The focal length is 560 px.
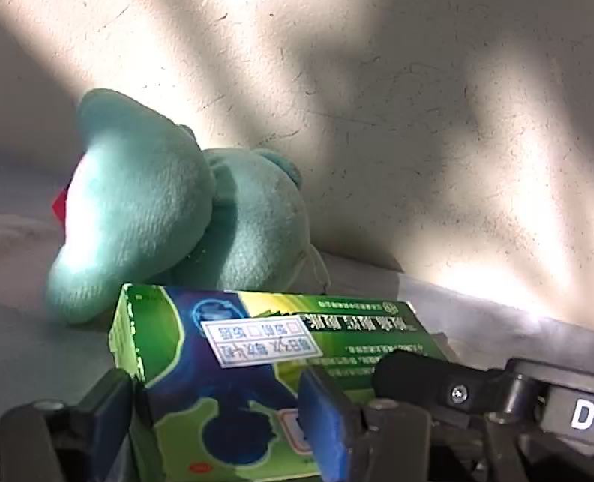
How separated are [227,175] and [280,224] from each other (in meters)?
0.028

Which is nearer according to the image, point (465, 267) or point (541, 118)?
point (541, 118)

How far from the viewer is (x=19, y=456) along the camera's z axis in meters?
0.074

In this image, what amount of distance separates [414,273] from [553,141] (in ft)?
0.376

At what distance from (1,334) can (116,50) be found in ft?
0.510

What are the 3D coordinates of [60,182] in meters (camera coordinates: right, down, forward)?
(-0.125, -0.032, 0.277)

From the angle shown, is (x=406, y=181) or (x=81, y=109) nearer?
(x=81, y=109)

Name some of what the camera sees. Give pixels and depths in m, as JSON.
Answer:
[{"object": "teal plush toy", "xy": [167, 205], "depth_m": 0.185}, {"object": "green medicine box", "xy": [265, 348], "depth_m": 0.167}]

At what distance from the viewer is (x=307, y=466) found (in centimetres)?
13.9

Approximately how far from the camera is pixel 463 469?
3.55 inches

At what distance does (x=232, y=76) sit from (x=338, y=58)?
54 millimetres

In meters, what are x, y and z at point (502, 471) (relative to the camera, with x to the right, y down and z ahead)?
(0.034, 0.036, 0.079)

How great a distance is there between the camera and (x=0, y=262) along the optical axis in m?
0.207

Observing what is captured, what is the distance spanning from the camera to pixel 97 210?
0.595 feet

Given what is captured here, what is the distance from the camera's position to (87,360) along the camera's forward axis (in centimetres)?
18.2

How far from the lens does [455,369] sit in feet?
0.493

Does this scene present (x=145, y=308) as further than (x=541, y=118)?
No

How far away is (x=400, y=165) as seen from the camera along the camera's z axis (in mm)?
296
